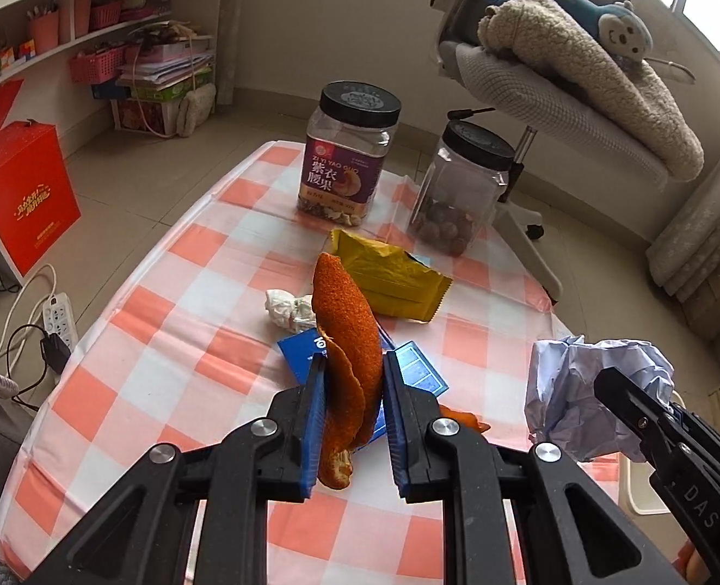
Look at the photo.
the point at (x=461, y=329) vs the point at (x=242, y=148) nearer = point at (x=461, y=329)
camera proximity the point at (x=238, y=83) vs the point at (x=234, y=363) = point at (x=234, y=363)
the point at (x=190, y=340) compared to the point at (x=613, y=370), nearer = point at (x=613, y=370)
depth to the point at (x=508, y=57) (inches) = 15.0
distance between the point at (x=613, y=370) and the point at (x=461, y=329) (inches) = 9.5
